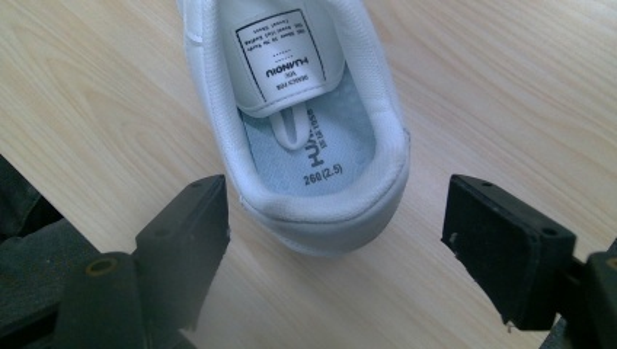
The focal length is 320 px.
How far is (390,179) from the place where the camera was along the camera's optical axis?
0.338ft

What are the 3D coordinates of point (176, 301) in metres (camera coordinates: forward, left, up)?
(0.069, 0.029, -0.028)

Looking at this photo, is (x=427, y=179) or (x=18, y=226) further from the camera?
(x=18, y=226)

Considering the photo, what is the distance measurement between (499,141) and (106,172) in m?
0.268

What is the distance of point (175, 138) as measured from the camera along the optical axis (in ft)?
0.718

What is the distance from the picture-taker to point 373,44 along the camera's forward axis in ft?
0.423

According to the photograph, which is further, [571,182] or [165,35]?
[165,35]

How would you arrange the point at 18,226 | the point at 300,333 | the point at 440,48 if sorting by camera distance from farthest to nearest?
the point at 18,226, the point at 440,48, the point at 300,333

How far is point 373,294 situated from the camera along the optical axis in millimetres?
199

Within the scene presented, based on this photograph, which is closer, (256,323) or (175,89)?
(256,323)

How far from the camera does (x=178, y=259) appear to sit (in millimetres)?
67

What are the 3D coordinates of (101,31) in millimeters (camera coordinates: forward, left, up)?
(235, 155, 107)

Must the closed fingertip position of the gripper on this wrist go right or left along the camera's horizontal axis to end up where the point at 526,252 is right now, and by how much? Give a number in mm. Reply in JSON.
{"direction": "right", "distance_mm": 39}

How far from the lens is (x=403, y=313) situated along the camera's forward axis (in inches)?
7.75

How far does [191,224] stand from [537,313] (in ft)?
0.267

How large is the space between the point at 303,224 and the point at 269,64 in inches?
3.42

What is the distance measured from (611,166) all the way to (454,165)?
0.100 meters

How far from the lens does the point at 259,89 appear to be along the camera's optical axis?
156 mm

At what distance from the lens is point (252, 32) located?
155mm

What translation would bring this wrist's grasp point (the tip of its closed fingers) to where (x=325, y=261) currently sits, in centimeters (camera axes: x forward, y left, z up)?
(9.1, -0.2, -4.9)

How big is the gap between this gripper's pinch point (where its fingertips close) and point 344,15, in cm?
6.9

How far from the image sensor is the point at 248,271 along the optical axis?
0.204 m

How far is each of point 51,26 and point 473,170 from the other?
323 millimetres

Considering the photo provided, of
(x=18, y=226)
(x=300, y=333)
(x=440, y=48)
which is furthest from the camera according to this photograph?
(x=18, y=226)

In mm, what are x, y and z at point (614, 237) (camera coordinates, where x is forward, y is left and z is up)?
(198, -193, -40)

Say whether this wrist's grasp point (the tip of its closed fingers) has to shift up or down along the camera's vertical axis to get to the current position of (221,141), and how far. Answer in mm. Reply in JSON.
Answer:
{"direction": "up", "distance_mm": 20}
